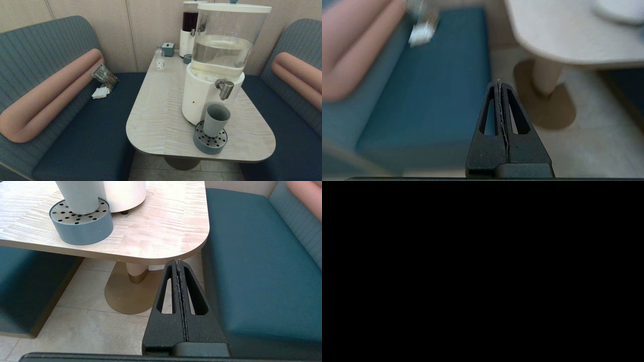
Is the point at (143, 199) nearer the camera than the point at (63, 349) is?
=> Yes.
Need to know if the table pedestal at (135, 274) is further from the camera than the drip tray at (80, 224).
=> Yes.
Which sits further from the lens, the point at (209, 331) or the point at (126, 304)? Answer in a sentence.
=> I'd go with the point at (126, 304).
